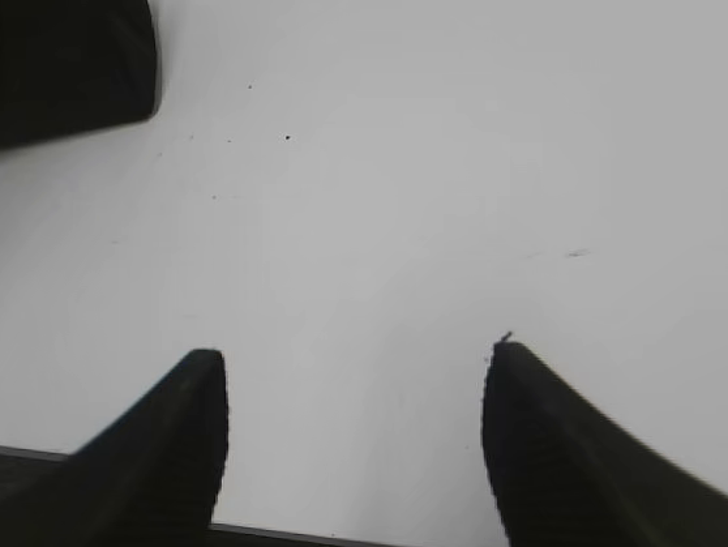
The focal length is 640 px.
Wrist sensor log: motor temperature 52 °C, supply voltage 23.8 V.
1. As seen in the photo, which lies farther from the camera: the surface at (508,513) or the spot located at (48,67)?
The spot located at (48,67).
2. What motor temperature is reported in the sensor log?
52 °C
3. The surface at (469,325) is how far from the spot located at (48,67)?
33.2 centimeters.
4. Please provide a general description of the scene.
The view shows a pale, largely empty flat surface marked with small dark specks and scuffs. Two dark gripper fingers extend into the lower part of the image, and part of a black object is visible in the upper left corner.
5. closer one? the surface at (180,308) / the surface at (277,545)
The surface at (277,545).
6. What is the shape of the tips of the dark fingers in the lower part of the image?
The fingers narrow towards blunt, slightly rounded tips.
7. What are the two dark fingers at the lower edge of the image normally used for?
Gripping and holding objects
